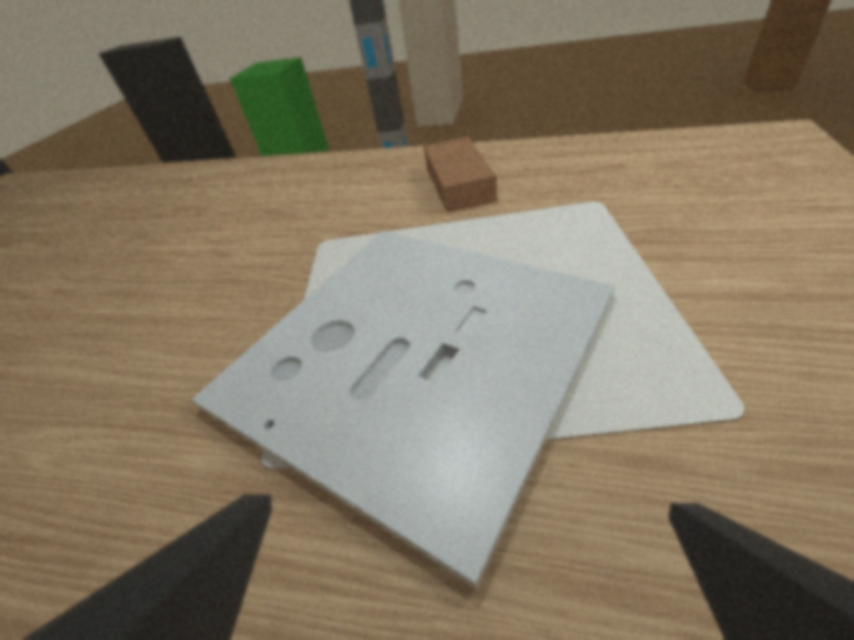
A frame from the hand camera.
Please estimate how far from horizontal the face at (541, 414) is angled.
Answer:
about 1°
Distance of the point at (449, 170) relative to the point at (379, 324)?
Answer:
about 8 inches
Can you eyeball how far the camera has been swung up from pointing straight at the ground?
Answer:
about 47°
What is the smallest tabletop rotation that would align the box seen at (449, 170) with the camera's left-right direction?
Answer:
about 79°
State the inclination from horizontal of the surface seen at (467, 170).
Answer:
about 0°
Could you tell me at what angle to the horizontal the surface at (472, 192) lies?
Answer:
about 90°
